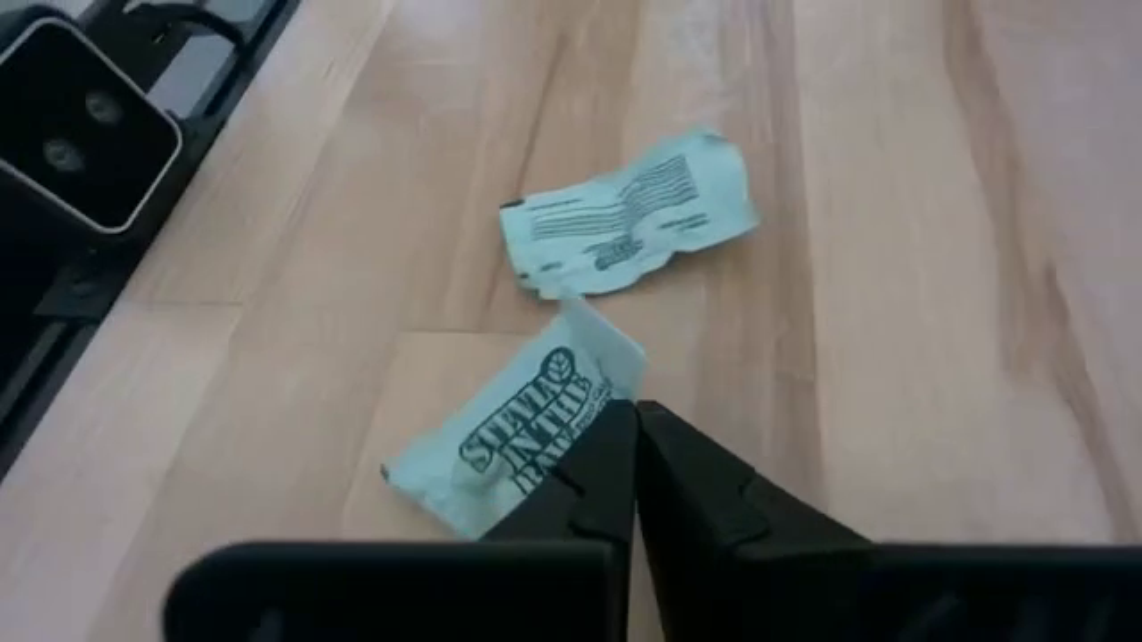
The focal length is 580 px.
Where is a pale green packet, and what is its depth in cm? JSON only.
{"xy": [473, 466], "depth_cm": 11.3}
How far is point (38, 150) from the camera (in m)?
0.141
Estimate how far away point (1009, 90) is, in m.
0.142
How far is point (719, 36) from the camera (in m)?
0.172
